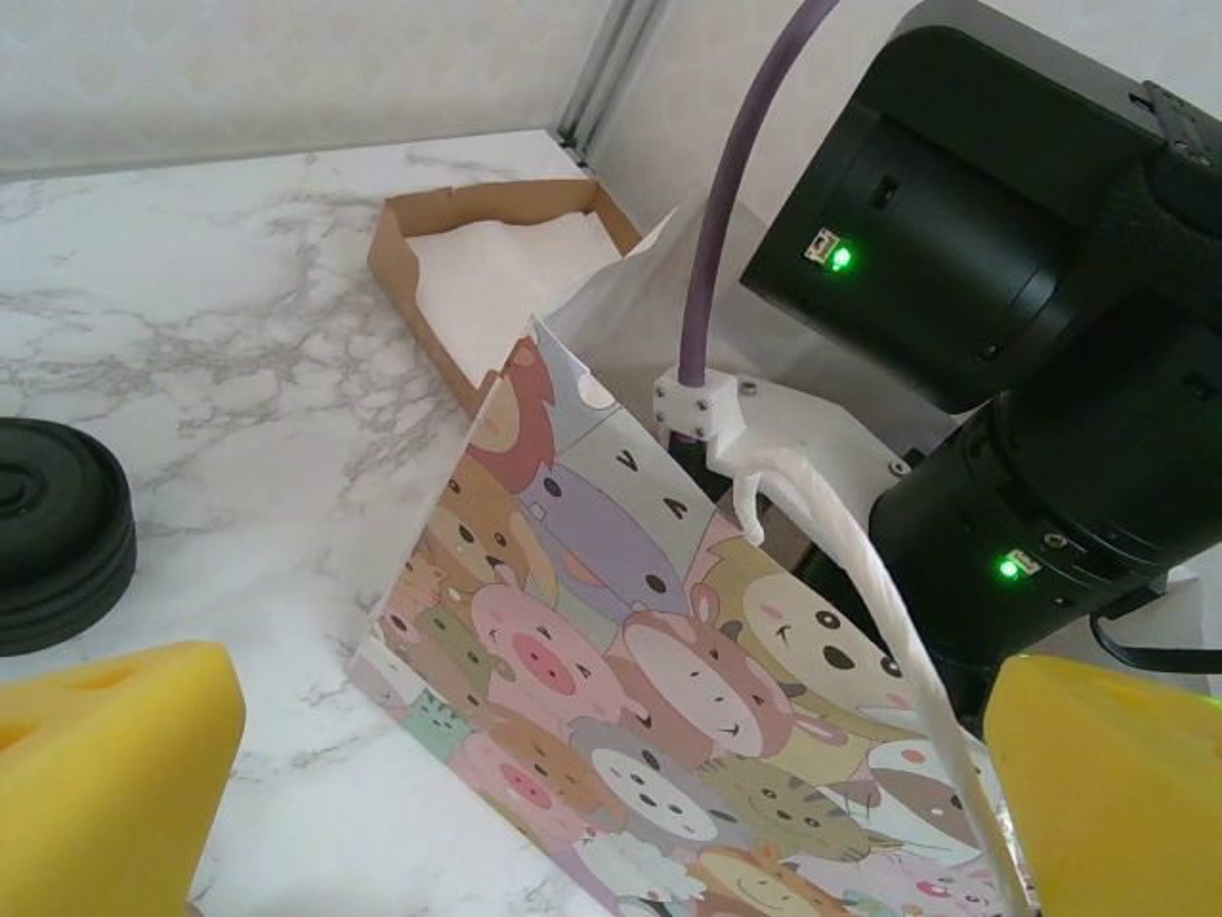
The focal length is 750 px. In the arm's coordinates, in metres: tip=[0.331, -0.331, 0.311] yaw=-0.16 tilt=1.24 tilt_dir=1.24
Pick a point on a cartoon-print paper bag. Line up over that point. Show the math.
Cartoon-print paper bag: at (632, 669)
Spot straight below the gripper: below the image
Gap right in the image: about 0.058 m
Gap up in the image: about 0.056 m
Image right, in the arm's axes = (cos(yaw), sin(yaw)) = (cos(-0.16), sin(-0.16)) = (0.987, -0.159)
Image up, in the arm's axes = (-sin(yaw), cos(yaw)) = (0.159, 0.987)
Move = gap right * image right + gap up * image up = 0.058 * (0.987, -0.159) + 0.056 * (0.159, 0.987) = (0.066, 0.046) m
New position = tip + move = (0.331, -0.331) + (0.066, 0.046) = (0.397, -0.285) m
Length of the move = sqrt(0.066^2 + 0.046^2) = 0.080 m
Lined up to begin with (within 0.02 m)? 0.080 >= 0.02, so no
